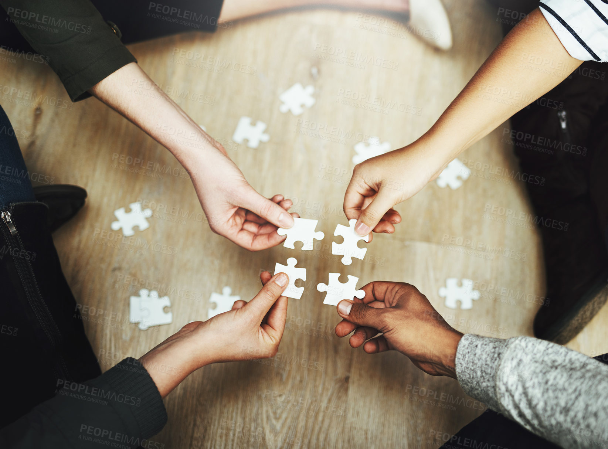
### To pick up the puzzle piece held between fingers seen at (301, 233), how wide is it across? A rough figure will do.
approximately 0.04 m

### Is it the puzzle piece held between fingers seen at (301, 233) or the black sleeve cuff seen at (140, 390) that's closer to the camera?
the black sleeve cuff

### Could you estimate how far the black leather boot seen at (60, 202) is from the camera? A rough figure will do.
approximately 0.53 m

